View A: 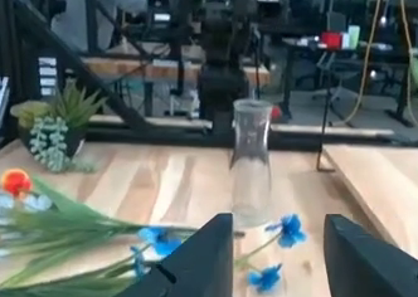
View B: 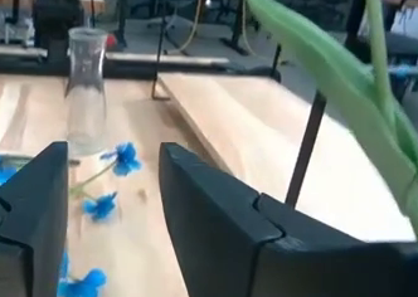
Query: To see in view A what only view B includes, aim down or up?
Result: Down.
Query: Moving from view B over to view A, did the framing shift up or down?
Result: Up.
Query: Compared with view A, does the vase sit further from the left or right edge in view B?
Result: Right.
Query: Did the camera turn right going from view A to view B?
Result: Yes.
